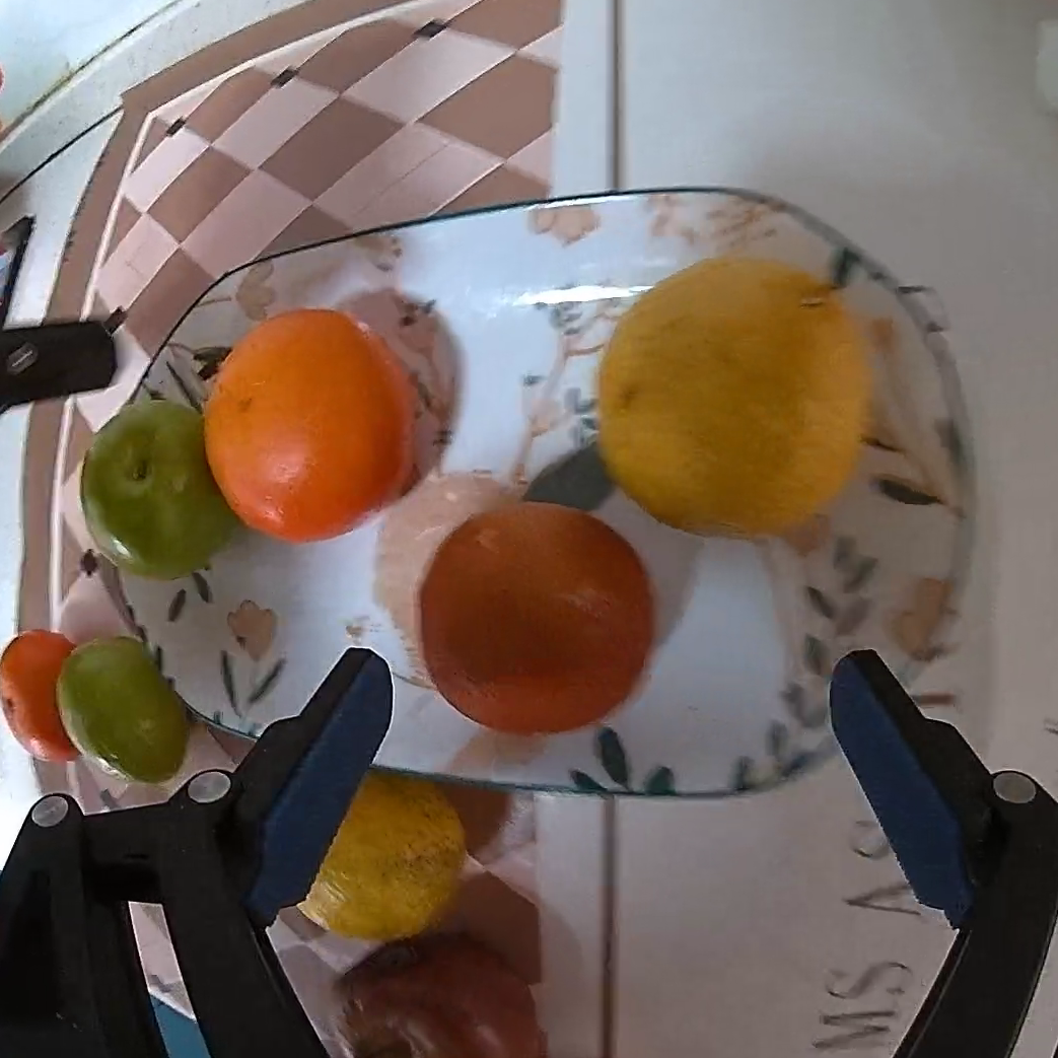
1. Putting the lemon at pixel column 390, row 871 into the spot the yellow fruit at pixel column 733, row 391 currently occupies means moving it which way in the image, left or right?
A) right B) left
A
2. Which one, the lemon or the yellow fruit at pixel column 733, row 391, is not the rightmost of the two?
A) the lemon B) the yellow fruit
A
